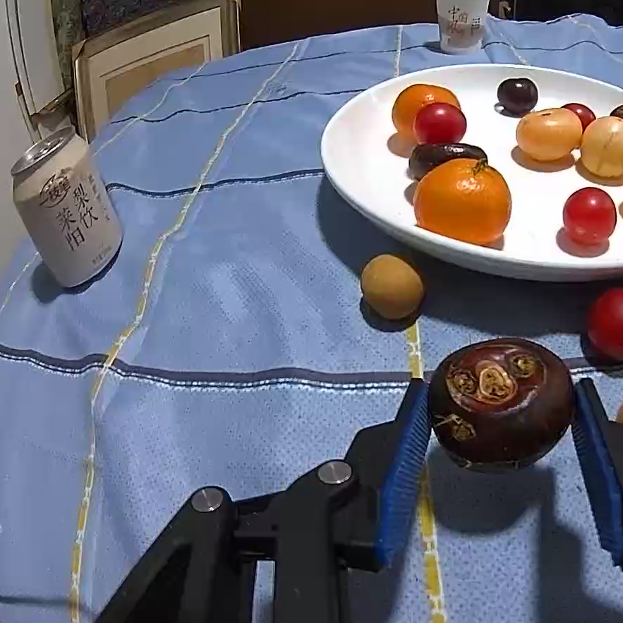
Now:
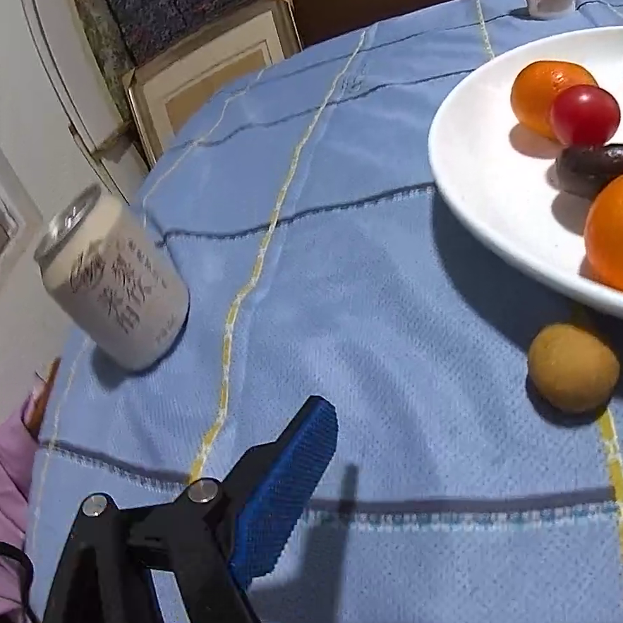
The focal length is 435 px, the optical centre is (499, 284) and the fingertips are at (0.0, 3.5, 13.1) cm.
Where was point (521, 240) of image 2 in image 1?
[377, 204]
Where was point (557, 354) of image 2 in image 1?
[378, 273]
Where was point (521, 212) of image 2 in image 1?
[383, 190]
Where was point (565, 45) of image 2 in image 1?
[449, 74]
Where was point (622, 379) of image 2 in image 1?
[427, 300]
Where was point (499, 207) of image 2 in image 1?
[368, 185]
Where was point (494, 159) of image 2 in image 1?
[371, 154]
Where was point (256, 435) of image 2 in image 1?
[163, 331]
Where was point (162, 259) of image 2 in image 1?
[107, 200]
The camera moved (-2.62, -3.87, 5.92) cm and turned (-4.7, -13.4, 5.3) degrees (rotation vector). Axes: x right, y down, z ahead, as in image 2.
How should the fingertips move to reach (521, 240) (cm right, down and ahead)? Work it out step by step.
In image 1: (377, 204)
Lens distortion: small
With the camera's turn undone = (377, 204) rotated by (4.7, 13.4, -5.3) degrees = (472, 177)
Shift in y = 177 - 240 = -63 px
Pixels from centre = 177 - 284 = -107 px
Depth = (focal length * move down - pixels from centre * move ahead) / shift = (435 * (-3.87) - (-107) * 5.92) / (-63) = (-1683.45 - (-633.44)) / (-63) = -1050.01 / (-63) = 16.7 cm
Right of the camera = (x - centre x) * depth / focal length = (521 - 499) * 16.7 / 435 = 0.8 cm
Down from the camera = (y - centre y) * depth / focal length = (240 - 284) * 16.7 / 435 = -1.7 cm
Offset = (right, down, depth) - fingertips = (0.8, -1.7, 16.7) - (0.0, 3.5, 13.1) = (0.8, -5.2, 3.6) cm
If I closed now, would that point be between the fingertips? no
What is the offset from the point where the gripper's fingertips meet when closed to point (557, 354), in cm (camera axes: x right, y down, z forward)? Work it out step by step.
In image 1: (378, 273)
Lens distortion: small
With the camera's turn undone = (378, 273) rotated by (4.7, 13.4, -5.3) degrees = (480, 244)
Shift in y = 244 - 354 = -110 px
Pixels from centre = 244 - 284 = -40 px
Depth = (focal length * move down - pixels from centre * move ahead) / shift = (435 * (-3.87) - (-40) * 5.92) / (-110) = (-1683.45 - (-236.8)) / (-110) = -1446.65 / (-110) = 13.2 cm
Right of the camera = (x - centre x) * depth / focal length = (557 - 499) * 13.2 / 435 = 1.8 cm
Down from the camera = (y - centre y) * depth / focal length = (354 - 284) * 13.2 / 435 = 2.1 cm
Offset = (right, down, depth) - fingertips = (1.8, 2.1, 13.2) - (0.0, 3.5, 13.1) = (1.8, -1.4, 0.1) cm
If I closed now, would that point be between the fingertips? maybe
